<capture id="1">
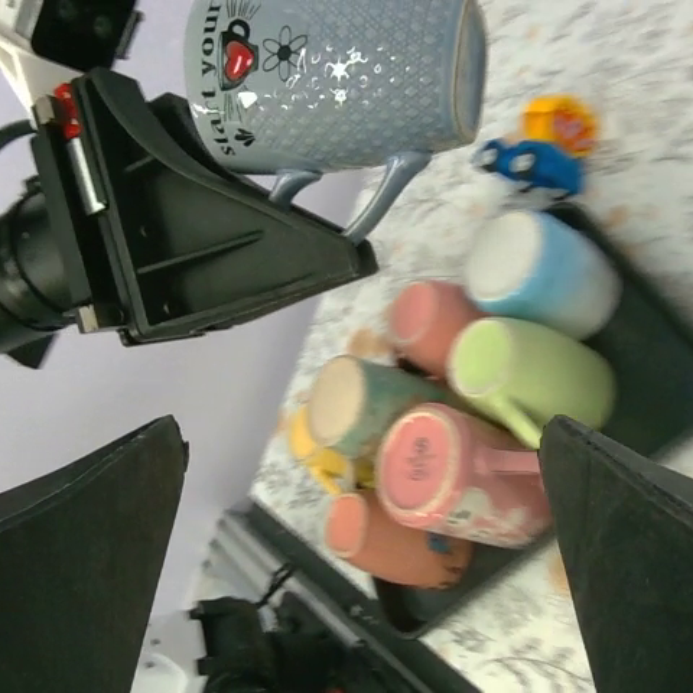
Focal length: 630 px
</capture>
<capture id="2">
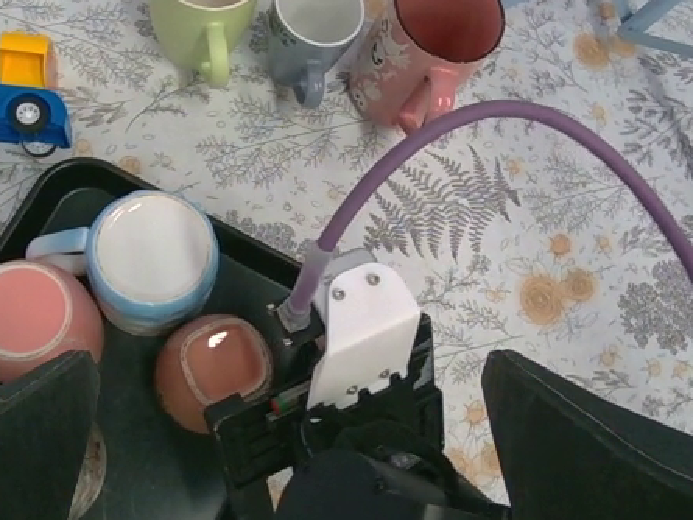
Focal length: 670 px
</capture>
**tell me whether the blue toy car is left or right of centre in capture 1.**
Right

